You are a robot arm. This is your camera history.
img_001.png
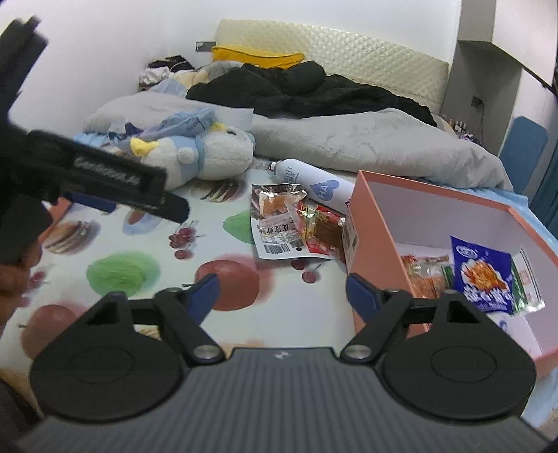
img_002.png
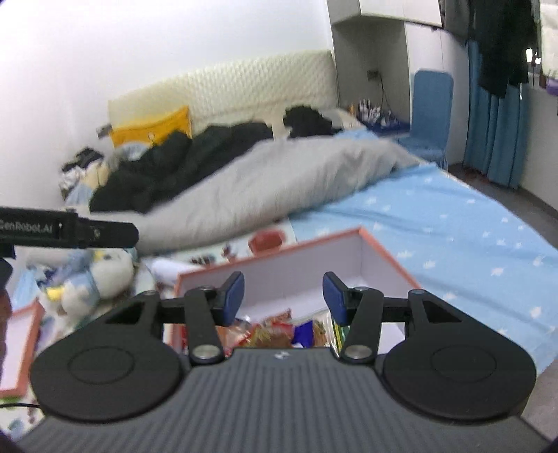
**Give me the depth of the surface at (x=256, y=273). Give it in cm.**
44.4 cm

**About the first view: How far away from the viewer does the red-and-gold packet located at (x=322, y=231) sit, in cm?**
38.6 cm

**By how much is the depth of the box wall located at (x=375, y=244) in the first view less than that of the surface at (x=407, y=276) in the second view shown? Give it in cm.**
7.7 cm

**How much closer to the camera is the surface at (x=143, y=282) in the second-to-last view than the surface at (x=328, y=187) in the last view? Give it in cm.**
44.7 cm

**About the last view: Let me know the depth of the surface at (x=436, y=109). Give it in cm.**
138.8 cm

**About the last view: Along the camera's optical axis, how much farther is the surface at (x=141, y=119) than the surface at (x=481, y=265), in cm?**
122.9 cm

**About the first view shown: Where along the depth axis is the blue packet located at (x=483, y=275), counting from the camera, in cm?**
23.3 cm

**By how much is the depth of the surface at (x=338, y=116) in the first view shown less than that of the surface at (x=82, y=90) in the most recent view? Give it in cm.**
77.8 cm

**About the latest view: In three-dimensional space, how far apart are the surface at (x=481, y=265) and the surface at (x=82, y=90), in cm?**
263.8 cm

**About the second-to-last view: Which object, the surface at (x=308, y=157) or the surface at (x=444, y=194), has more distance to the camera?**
The surface at (x=308, y=157)

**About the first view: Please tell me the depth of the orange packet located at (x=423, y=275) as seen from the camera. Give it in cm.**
31.7 cm

